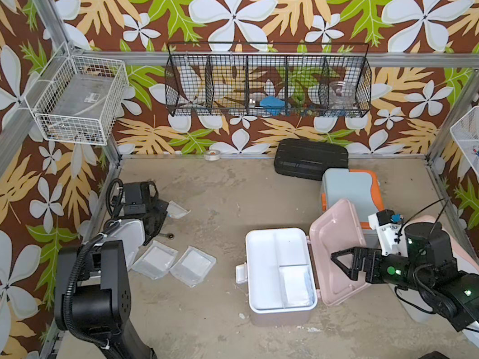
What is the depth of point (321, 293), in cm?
77.3
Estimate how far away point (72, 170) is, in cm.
100.0
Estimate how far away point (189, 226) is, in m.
1.044
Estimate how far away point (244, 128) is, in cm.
117.8
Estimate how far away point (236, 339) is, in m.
0.837
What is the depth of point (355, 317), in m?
0.867
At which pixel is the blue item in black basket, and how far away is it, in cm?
(273, 105), 96.2 cm
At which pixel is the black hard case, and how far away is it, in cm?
(298, 158), 114.3 cm
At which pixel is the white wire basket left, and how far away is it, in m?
(74, 104), 0.856 m
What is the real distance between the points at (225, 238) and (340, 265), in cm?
43.9
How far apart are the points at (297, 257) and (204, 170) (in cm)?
51.0
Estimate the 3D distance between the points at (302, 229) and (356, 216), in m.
0.171
